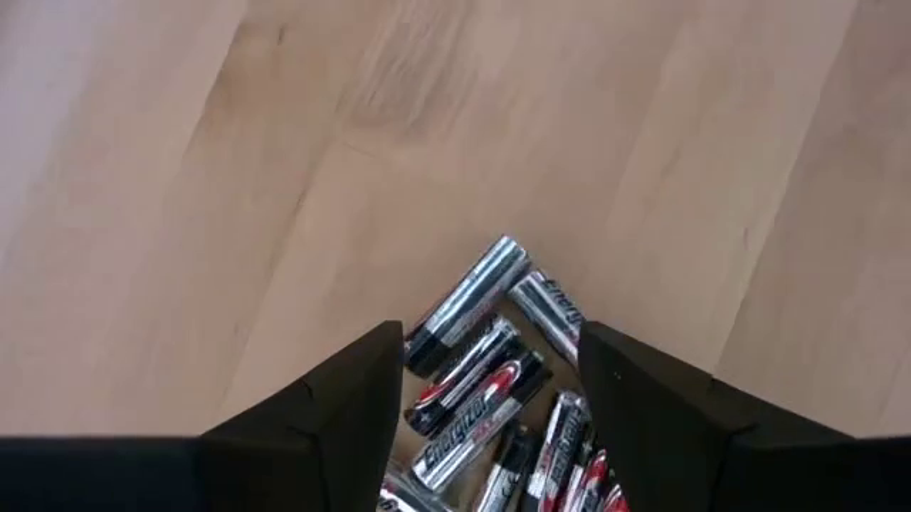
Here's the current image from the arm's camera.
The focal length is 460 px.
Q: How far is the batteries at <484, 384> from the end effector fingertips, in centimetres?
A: 3.6 centimetres
